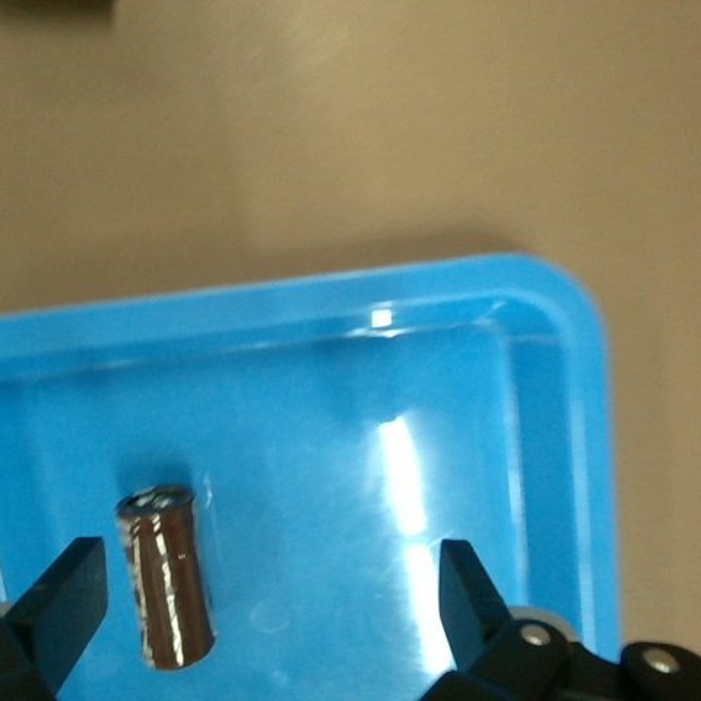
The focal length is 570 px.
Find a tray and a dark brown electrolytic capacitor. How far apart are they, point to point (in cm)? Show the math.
Tray: pixel (275, 365), depth ≈ 22.2 cm
Dark brown electrolytic capacitor: pixel (165, 577), depth ≈ 20.3 cm
Difference in the image plane ≈ 8.5 cm
Depth difference = 22.2 - 20.3 = 1.9 cm
Distance = sqrt(difference in the image plane^2 + depth difference^2) = sqrt(8.5^2 + 1.9^2) = 8.7 cm
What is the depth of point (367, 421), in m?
0.226
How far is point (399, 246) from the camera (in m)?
0.219
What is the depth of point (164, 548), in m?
0.202
